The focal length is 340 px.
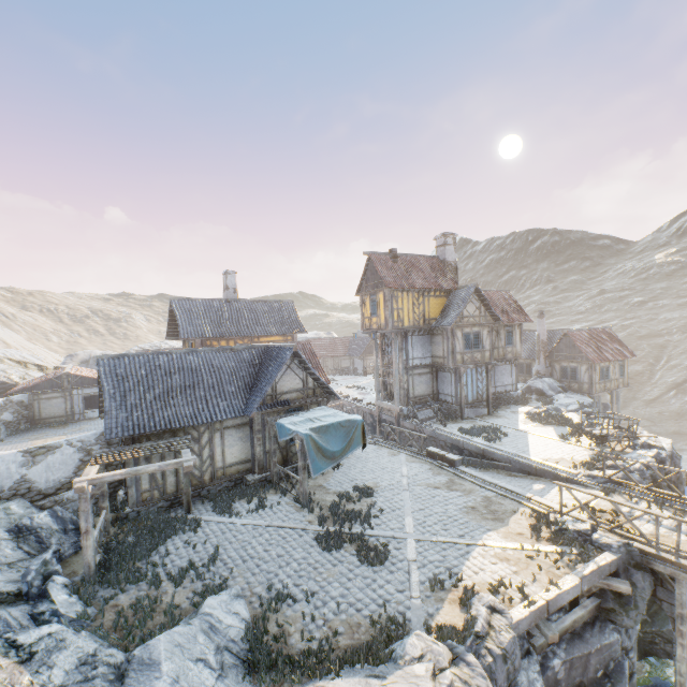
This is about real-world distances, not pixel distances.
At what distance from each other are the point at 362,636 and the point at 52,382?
1348 inches

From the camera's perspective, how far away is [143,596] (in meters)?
9.15

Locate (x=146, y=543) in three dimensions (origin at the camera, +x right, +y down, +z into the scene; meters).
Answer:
(-6.60, 6.71, 11.52)

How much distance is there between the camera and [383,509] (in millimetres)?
13398

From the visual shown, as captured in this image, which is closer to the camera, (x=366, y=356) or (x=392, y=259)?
(x=392, y=259)

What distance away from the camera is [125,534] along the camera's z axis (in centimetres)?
1251

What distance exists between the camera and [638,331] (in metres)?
64.0

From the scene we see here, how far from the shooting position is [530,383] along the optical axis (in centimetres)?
3262

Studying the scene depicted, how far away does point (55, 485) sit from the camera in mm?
14234

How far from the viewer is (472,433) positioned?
2167 cm

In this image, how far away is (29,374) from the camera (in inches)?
1549

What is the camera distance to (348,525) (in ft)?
40.7

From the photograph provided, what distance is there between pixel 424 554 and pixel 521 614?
2.98m

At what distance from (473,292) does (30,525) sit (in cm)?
2682

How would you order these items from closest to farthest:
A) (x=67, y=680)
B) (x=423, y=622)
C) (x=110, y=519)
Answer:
1. (x=67, y=680)
2. (x=423, y=622)
3. (x=110, y=519)

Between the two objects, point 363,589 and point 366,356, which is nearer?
point 363,589

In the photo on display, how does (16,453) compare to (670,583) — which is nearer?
(670,583)

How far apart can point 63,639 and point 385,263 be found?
2455 centimetres

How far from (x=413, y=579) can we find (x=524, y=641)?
2.85 meters

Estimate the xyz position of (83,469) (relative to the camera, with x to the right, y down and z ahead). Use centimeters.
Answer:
(-1136, 550, 1499)

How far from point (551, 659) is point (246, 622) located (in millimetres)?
7754

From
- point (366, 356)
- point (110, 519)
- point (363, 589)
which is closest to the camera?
point (363, 589)

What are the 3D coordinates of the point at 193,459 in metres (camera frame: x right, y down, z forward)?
(-4.88, 3.80, 11.20)
